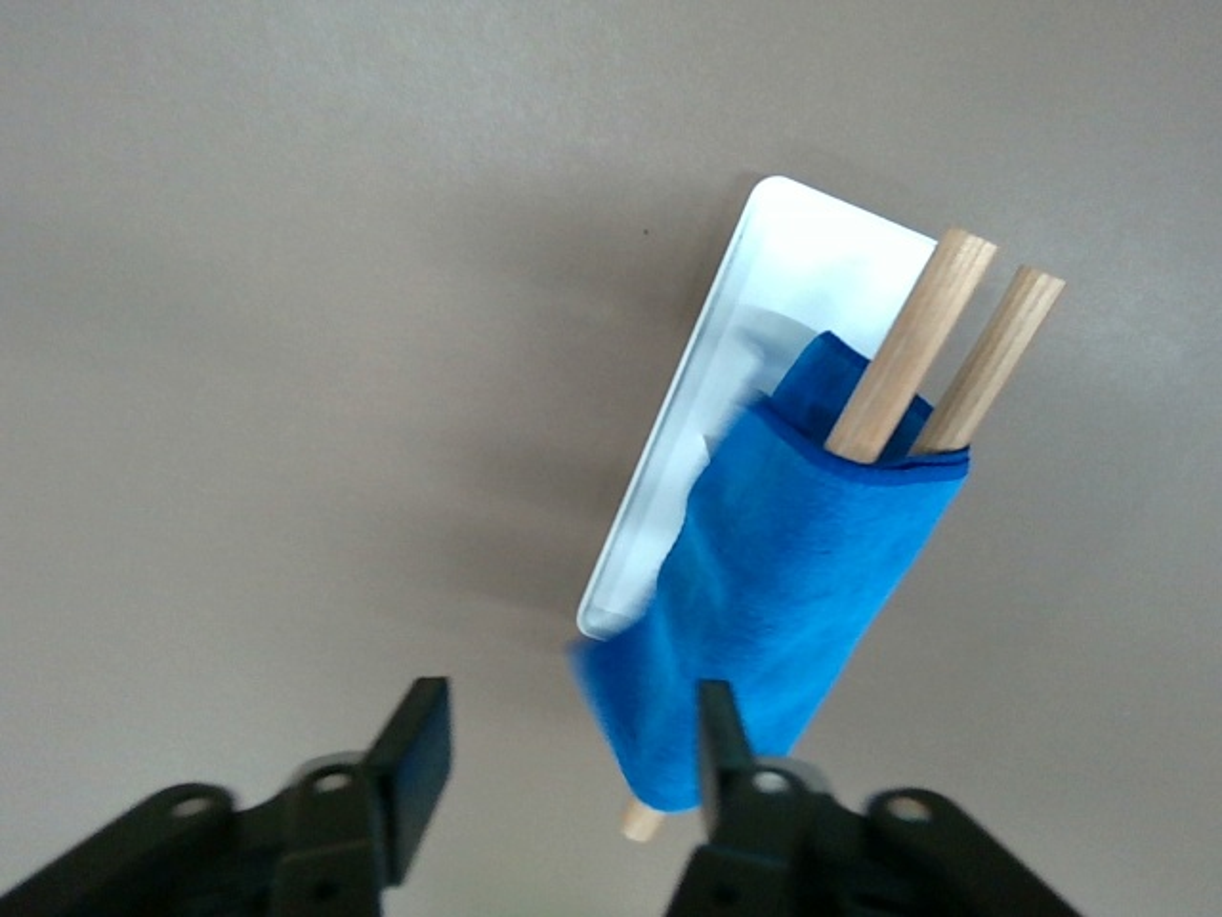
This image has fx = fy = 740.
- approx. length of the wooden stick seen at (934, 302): 2.7 inches
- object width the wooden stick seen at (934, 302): 0.5 inches
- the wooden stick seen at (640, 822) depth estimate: 11.1 inches
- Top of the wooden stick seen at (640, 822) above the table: 5.0 inches
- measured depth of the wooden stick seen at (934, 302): 8.0 inches
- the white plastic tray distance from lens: 12.8 inches
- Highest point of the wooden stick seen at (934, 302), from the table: 5.4 inches
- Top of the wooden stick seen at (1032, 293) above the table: 4.3 inches
